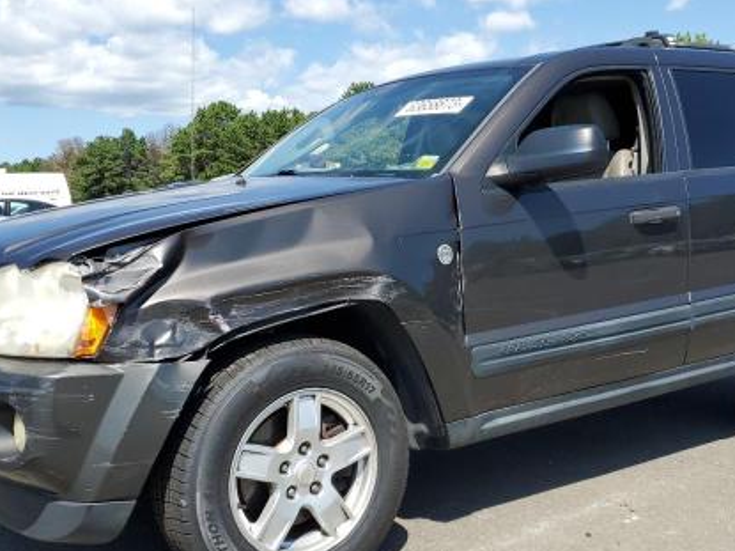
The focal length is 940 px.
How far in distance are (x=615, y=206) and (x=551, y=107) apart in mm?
499

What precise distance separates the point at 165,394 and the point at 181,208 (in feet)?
2.27

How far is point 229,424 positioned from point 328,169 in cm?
148

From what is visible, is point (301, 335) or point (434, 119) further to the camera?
point (434, 119)

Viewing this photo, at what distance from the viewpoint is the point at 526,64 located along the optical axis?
12.8ft

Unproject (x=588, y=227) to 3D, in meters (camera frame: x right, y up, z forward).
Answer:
(0.87, 0.19, 3.70)

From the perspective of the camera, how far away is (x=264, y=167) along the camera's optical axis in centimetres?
445

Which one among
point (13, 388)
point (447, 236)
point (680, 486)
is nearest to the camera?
point (13, 388)

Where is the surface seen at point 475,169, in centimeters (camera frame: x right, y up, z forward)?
(40, 39, 346)

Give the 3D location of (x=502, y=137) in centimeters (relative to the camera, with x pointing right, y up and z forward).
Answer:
(51, 52, 357)

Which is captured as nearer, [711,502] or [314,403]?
[314,403]

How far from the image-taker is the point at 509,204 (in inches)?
138

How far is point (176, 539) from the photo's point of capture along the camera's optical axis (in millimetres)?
2843

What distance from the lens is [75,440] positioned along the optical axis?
8.85 feet

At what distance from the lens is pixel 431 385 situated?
331 cm

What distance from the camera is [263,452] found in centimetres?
297

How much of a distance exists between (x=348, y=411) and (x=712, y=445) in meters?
2.47

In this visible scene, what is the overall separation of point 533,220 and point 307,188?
859 millimetres

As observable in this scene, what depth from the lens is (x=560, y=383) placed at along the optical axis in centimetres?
369

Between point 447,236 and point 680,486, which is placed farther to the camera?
point 680,486

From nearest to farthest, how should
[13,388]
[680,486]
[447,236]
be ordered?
1. [13,388]
2. [447,236]
3. [680,486]

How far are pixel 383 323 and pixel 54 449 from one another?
114cm

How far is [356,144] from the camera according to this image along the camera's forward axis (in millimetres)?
4097
